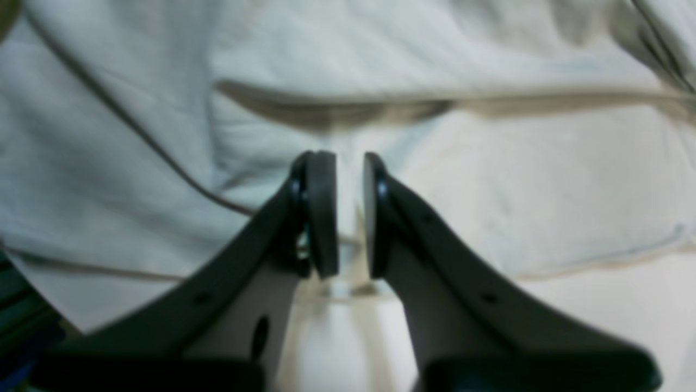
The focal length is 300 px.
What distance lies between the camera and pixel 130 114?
0.482 ft

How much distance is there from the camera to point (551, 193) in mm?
176

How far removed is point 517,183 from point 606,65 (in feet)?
0.270

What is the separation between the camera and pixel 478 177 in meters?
0.172

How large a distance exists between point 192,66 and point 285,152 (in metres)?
0.062

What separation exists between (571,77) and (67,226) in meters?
0.280

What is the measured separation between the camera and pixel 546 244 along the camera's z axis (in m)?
0.175

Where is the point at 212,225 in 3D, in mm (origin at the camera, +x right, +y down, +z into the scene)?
(-73, 16, 158)

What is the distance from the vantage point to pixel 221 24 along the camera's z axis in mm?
147

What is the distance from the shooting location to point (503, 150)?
6.77 inches

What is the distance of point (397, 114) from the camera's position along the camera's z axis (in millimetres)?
167

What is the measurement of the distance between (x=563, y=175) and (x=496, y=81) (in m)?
0.070

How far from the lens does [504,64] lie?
164 mm

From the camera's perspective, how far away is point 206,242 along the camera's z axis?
0.521ft

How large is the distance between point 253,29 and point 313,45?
3.1 cm

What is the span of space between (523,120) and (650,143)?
0.083 meters

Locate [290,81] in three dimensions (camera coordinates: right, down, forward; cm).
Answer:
(-2.9, -5.7, 14.9)

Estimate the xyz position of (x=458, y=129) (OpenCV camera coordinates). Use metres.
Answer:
(0.062, -0.038, 0.168)
